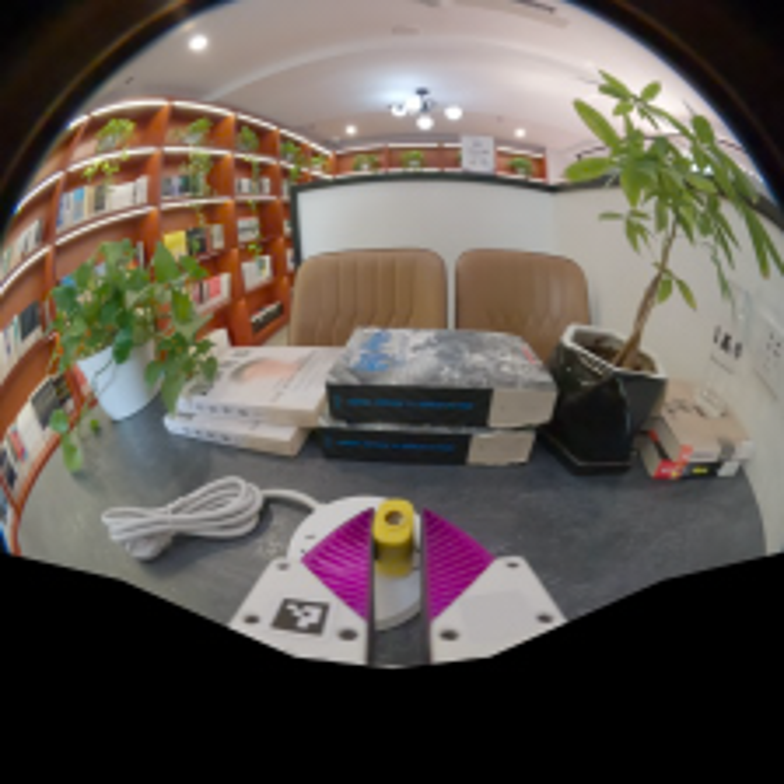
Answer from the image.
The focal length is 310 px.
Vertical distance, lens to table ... 21.2 centimetres
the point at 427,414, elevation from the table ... 5.7 centimetres
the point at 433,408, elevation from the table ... 6.3 centimetres
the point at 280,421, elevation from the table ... 3.4 centimetres
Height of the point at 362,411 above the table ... 5.9 centimetres
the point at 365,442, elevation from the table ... 2.6 centimetres
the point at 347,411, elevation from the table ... 5.8 centimetres
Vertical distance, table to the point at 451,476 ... 0.0 centimetres
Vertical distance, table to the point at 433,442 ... 2.9 centimetres
